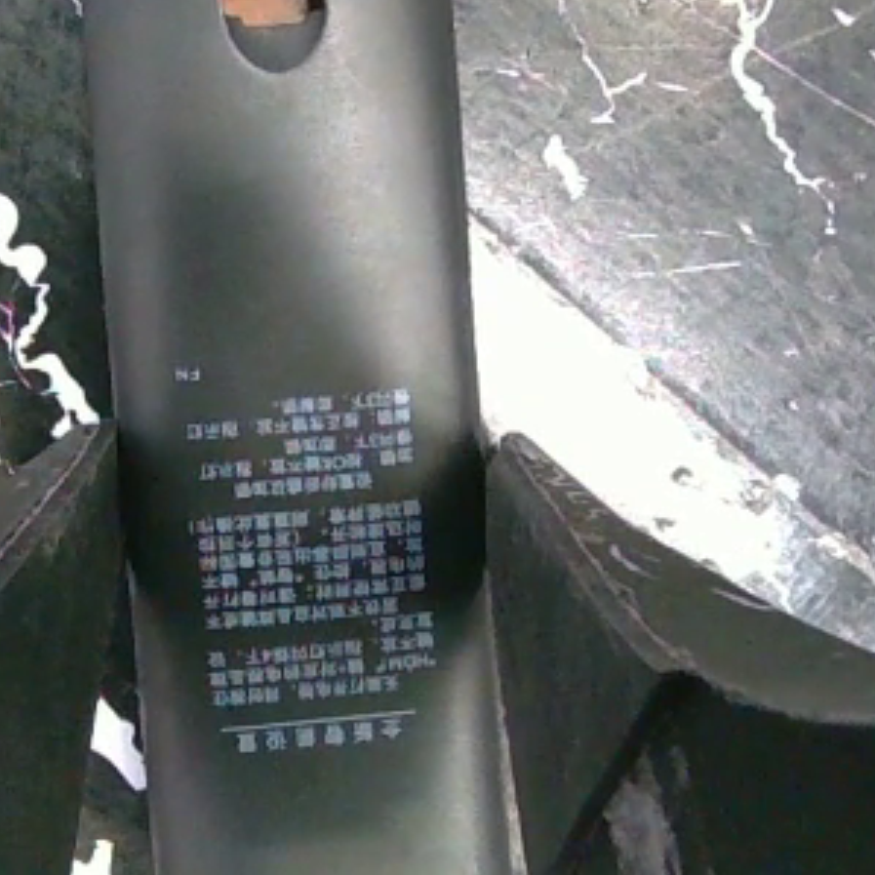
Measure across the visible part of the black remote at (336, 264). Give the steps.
Actual size: about 4.4 cm
Edge pixels: (104, 282), (466, 255)
Apparent size = sqrt((466 - 104)^2 + (282 - 255)^2) = 363 px
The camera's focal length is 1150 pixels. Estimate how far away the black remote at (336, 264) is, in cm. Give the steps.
Distance from the camera = focal length * actual size / apparent size = 1150 * 4.4 / 363 = 13.9 cm
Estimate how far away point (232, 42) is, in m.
0.134
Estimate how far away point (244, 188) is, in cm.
13.5
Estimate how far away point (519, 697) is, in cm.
11.5
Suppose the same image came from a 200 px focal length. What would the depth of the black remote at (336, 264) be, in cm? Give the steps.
Distance from the camera = focal length * actual size / apparent size = 200 * 4.4 / 363 = 2.4 cm
